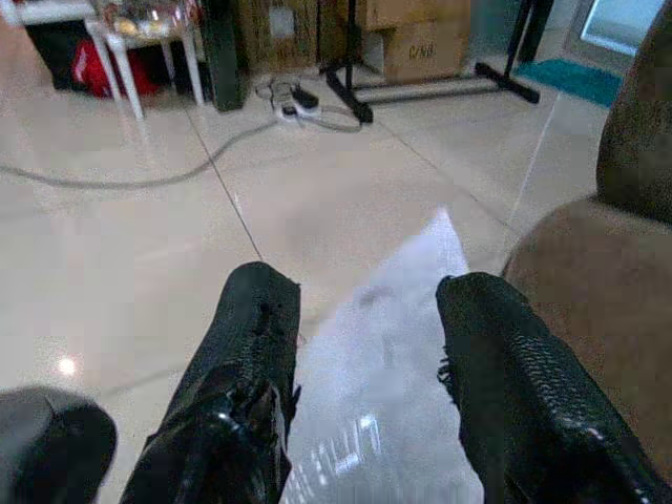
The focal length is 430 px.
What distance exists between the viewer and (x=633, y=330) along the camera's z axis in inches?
10.84

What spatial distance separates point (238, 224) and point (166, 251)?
6.45 inches

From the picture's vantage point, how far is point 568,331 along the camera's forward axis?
0.286m

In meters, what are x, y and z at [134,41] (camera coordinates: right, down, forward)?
(-0.570, -0.584, 1.196)

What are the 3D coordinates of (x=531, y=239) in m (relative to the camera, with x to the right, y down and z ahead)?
(0.180, -0.008, 0.394)

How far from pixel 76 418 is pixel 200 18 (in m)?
1.237

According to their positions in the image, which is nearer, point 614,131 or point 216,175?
point 614,131

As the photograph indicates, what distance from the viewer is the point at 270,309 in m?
0.075

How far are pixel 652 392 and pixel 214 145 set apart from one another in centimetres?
117.6

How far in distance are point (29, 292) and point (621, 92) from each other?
3.187ft

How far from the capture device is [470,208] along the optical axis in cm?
101.3

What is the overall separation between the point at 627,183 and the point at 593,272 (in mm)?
107

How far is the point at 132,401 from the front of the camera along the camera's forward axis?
2.141ft

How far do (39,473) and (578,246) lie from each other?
443mm

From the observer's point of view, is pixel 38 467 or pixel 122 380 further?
pixel 122 380

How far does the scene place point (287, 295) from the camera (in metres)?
0.085

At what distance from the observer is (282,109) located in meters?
1.280

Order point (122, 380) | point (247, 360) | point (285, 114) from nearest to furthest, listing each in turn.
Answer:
point (247, 360) < point (122, 380) < point (285, 114)

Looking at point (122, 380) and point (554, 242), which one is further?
point (122, 380)

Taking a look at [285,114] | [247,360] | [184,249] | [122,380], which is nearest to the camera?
[247,360]

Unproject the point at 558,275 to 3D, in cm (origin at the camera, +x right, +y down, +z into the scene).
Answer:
(17.4, 2.1, 33.6)

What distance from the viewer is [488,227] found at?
960 millimetres

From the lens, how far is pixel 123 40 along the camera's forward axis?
118.3 centimetres
